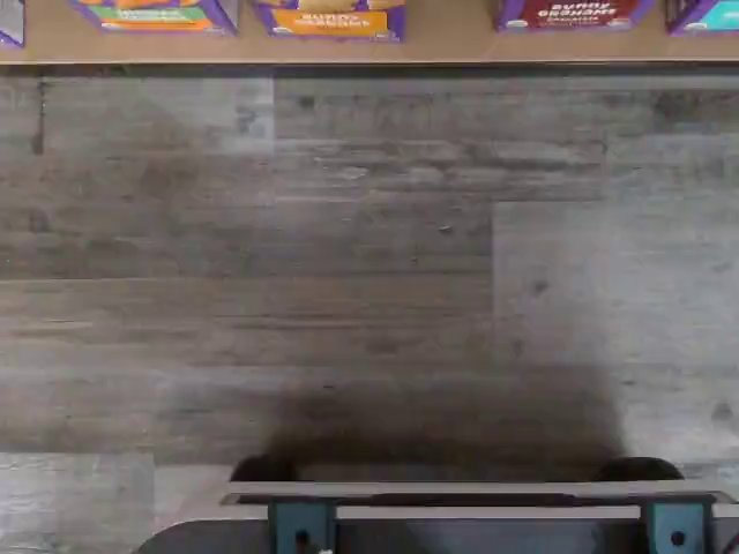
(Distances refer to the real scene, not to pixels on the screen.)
Point 619,351 lies at a distance from point 509,379 of about 12.7cm.
Point 428,419 lies at a distance from point 42,417 of about 44.5cm.
Point 43,366 lies at a distance from point 127,339 of about 10.2cm.
Measured from the camera, point 428,419 is 79.4cm away.
Point 42,417 appears at a camera distance of 80.6cm.
Relative to the camera, point 127,339 sits at a depth of 80.3cm.
Measured from the camera, point 43,366 is 80.6cm away.
The camera's distance to point 569,396 comes out to 79.0cm.
